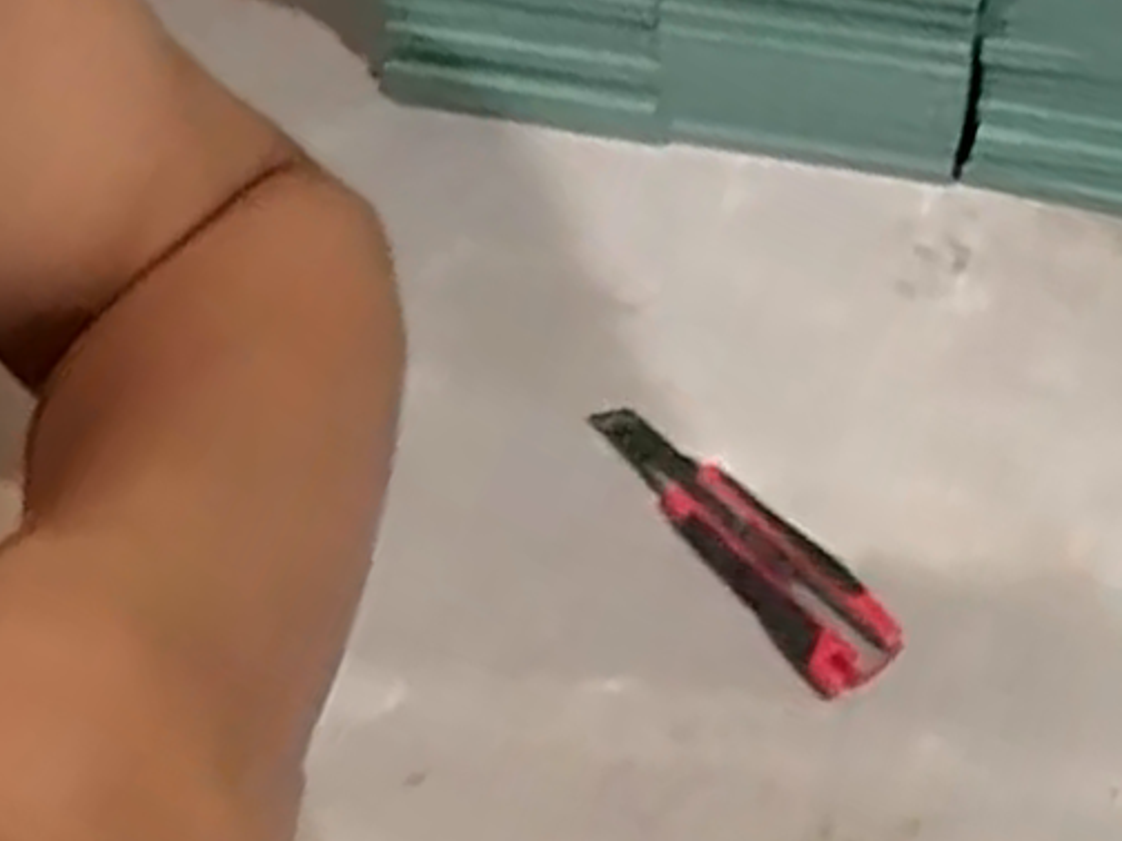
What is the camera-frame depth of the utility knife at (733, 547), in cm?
68.1
